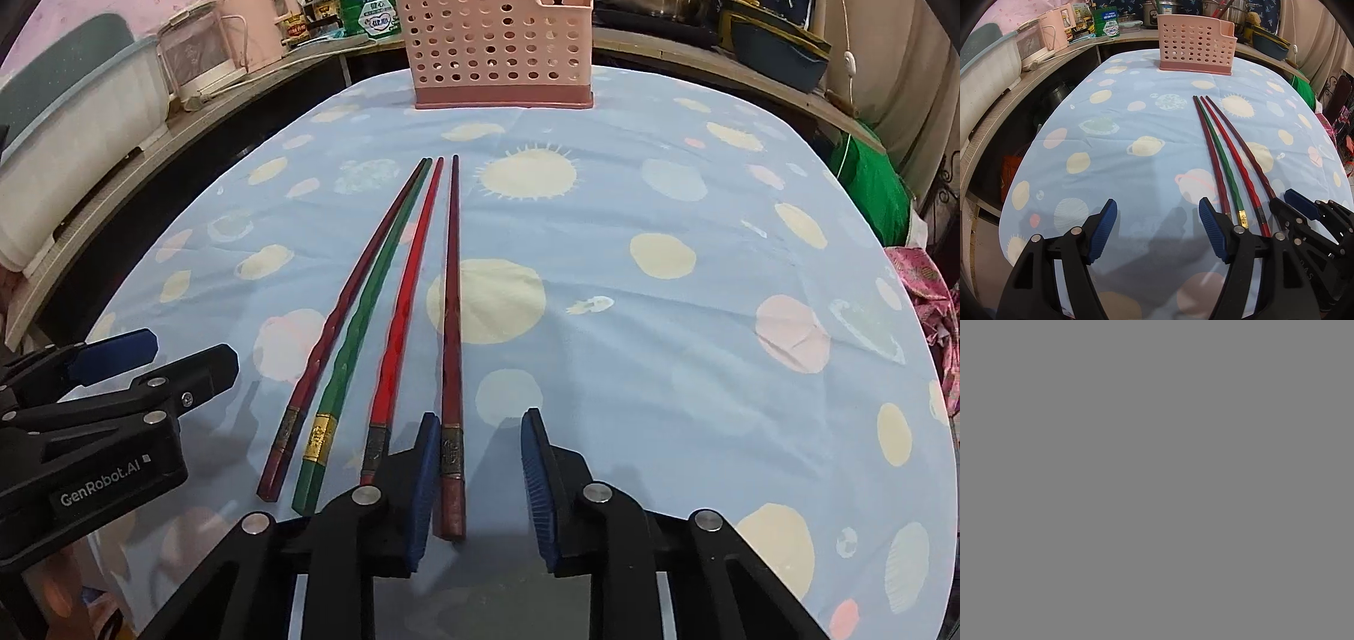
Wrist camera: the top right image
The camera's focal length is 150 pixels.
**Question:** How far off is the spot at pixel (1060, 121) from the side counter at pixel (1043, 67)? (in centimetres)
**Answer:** 29.0

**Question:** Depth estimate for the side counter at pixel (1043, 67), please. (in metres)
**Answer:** 0.304

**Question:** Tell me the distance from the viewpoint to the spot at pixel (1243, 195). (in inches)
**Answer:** 5.6

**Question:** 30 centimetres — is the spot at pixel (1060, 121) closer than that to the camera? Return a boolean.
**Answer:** True

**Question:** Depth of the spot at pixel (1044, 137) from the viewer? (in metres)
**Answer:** 0.212

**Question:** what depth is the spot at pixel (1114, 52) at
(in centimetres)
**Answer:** 63.8

